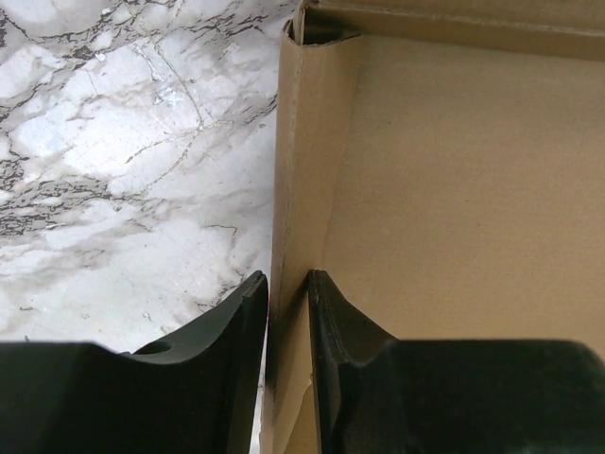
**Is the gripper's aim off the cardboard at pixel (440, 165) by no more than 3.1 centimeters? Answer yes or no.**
no

